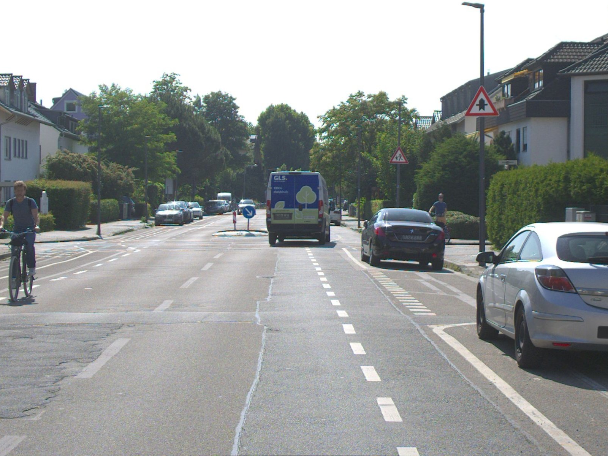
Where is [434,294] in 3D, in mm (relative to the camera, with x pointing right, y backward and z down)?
(2126, -21188, 1079)

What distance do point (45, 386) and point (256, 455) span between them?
3.10 meters

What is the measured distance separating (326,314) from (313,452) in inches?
357

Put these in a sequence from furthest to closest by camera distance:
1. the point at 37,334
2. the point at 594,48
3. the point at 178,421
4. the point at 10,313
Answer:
1. the point at 594,48
2. the point at 10,313
3. the point at 37,334
4. the point at 178,421

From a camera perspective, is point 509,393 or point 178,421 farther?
point 509,393

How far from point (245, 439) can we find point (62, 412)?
158 centimetres

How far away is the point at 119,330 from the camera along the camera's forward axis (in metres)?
14.9

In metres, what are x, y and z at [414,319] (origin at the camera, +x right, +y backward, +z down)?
(1.41, -16.64, 1.16)

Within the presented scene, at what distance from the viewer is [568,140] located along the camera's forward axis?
6315cm

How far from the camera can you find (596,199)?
3321cm

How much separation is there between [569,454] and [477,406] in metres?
1.64

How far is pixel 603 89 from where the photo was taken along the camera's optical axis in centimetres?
6161

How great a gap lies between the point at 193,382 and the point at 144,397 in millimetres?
796

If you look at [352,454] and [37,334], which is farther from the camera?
[37,334]

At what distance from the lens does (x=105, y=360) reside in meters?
12.1

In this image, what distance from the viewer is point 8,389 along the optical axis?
1016 cm

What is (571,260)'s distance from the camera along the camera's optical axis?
11.9 meters

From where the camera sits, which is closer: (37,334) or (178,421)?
(178,421)

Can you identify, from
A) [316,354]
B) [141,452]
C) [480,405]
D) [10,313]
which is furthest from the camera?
[10,313]

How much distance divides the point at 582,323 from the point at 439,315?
18.4 feet

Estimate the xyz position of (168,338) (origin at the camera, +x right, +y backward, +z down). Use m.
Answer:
(-1.47, -14.11, 1.19)

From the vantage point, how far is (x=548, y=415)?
9.52m

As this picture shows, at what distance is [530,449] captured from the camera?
815cm
